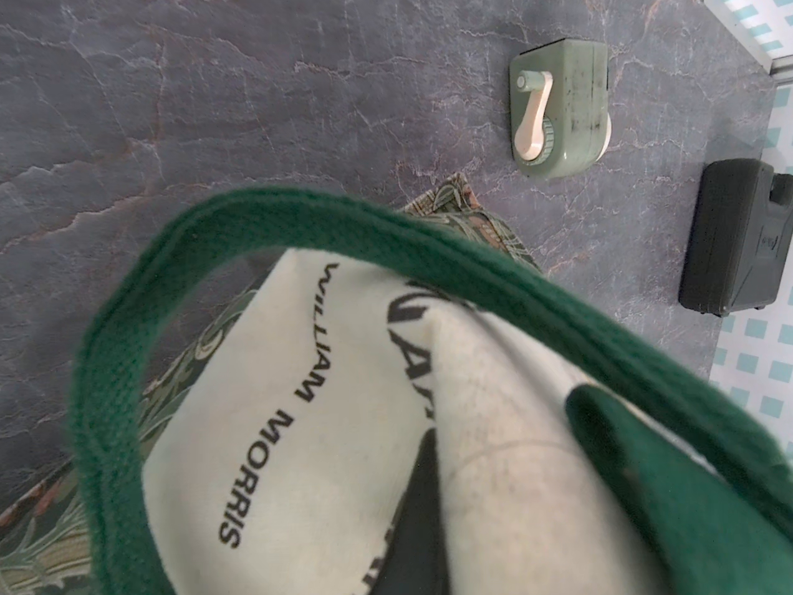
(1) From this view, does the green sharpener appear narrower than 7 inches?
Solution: Yep
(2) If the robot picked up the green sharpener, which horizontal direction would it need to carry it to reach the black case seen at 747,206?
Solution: Right
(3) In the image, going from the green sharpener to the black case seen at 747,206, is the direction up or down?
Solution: Down
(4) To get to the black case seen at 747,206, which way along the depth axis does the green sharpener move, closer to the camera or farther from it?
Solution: Farther
